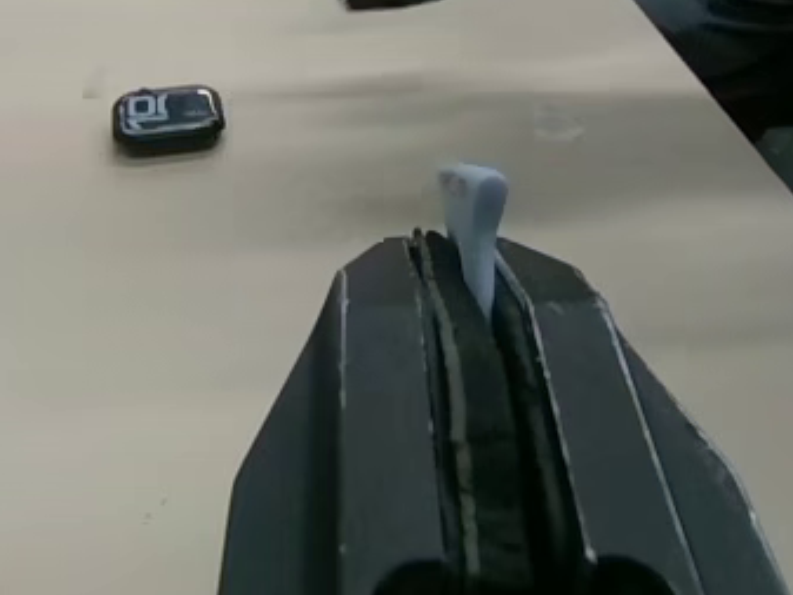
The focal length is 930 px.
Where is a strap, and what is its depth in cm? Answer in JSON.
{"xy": [474, 222], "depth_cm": 7.7}
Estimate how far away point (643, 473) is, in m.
0.062
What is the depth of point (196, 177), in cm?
32.3
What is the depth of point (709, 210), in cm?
30.7
